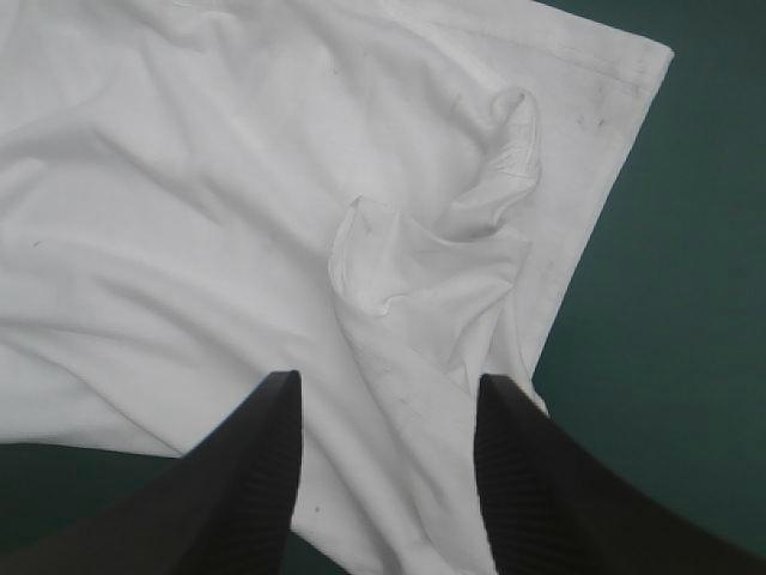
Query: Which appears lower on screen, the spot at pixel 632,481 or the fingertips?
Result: In the 2D image, the spot at pixel 632,481 appears lower than the fingertips.
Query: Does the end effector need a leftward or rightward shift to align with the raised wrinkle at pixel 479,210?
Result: Right.
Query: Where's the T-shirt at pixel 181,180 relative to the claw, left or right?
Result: I'd say left.
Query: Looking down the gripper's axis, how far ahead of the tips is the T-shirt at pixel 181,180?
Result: 0.22 m in the pointing direction.
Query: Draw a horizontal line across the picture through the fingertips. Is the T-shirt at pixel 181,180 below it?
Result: No.
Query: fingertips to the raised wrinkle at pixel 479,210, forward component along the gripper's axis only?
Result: I'd say 0.16 m.
